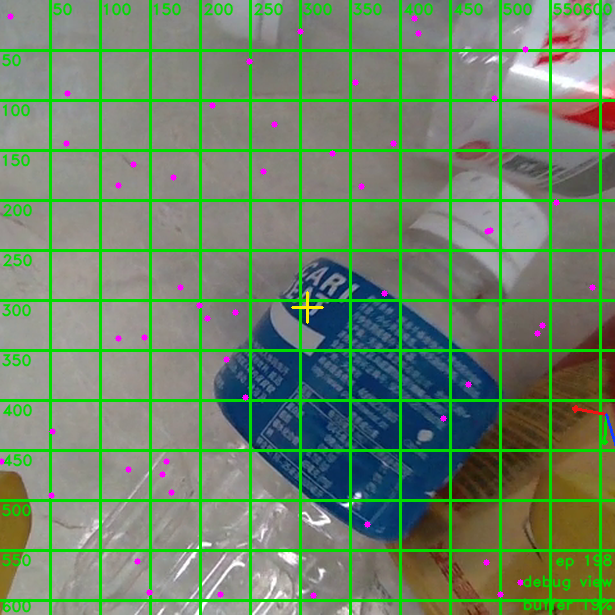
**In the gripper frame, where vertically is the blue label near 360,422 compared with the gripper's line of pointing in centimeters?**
Up: 0.5 cm

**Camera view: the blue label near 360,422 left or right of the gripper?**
Right

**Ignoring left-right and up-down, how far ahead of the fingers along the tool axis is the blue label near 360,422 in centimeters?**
1.6 cm

